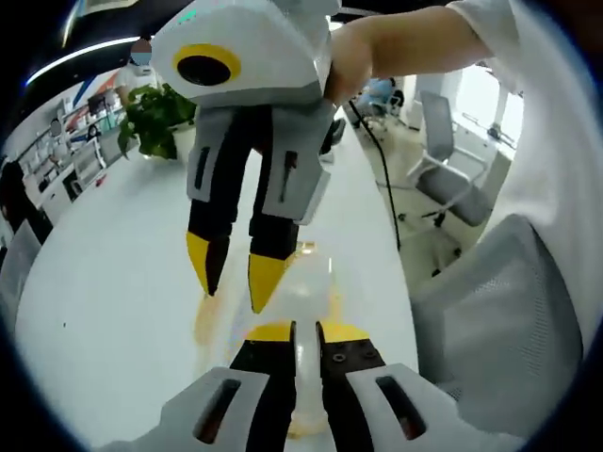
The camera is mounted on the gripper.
[INFO] pixel <166, 269> observed depth (mm): 248
[INFO] range to pixel <396, 265> (mm): 270
[INFO] pixel <461, 112> distance to camera (mm): 2485
